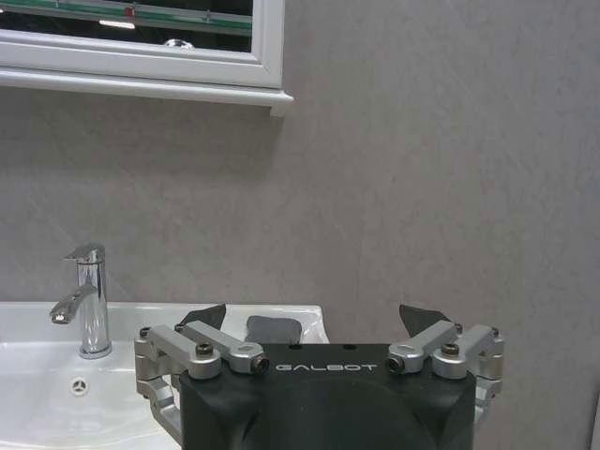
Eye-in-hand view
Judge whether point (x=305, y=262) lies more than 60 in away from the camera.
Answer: No
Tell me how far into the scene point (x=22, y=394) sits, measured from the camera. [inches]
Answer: Point (x=22, y=394) sits about 22.1 in away.
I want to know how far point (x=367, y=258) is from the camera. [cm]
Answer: It's roughly 74.4 cm from the lens.
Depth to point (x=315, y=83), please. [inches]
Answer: It's roughly 26.9 in from the lens.
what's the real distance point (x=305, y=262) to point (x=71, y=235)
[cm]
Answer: My estimate is 43.7 cm.
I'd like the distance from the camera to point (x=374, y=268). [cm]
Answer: It's 74.9 cm away.
